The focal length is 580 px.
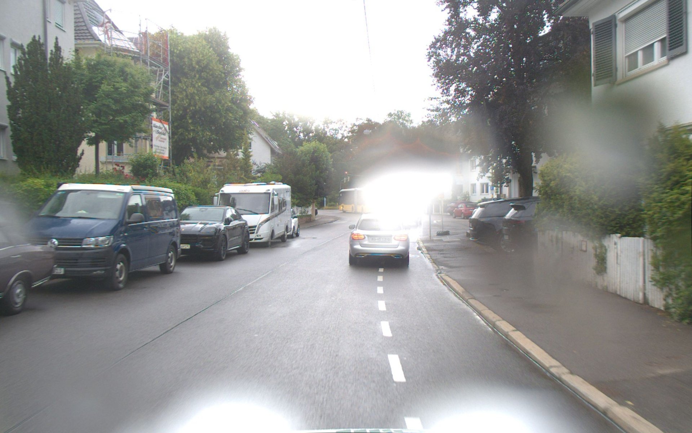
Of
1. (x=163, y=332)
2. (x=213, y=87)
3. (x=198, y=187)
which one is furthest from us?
(x=213, y=87)

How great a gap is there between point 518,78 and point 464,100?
2020 millimetres

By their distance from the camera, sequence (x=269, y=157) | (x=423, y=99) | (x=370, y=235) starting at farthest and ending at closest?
(x=269, y=157)
(x=423, y=99)
(x=370, y=235)

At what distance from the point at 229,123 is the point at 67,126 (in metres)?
24.4

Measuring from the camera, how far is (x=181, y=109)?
40.6 m

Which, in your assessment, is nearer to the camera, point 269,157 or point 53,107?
point 53,107

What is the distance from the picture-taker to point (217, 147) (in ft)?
141

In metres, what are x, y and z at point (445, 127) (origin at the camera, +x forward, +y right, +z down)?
(21.60, 3.48, -3.03)

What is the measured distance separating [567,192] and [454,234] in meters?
20.3

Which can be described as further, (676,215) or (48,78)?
(48,78)

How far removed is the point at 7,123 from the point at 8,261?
13.8 metres

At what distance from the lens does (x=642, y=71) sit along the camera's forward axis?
1276cm

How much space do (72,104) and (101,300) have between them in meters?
10.2

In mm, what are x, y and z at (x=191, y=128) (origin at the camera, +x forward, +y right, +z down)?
(40148, -11036, -5562)

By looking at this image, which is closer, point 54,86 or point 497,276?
point 497,276

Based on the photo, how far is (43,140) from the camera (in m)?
17.7

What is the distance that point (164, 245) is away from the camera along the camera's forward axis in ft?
44.2

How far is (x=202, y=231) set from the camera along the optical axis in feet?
56.5

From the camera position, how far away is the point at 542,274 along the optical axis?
1354cm

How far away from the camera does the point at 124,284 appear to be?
11373 mm

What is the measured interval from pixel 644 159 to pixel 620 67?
19.2 ft

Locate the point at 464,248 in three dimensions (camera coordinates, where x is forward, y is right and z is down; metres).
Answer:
(22.72, 4.40, 1.33)

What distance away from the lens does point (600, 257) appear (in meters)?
11.1
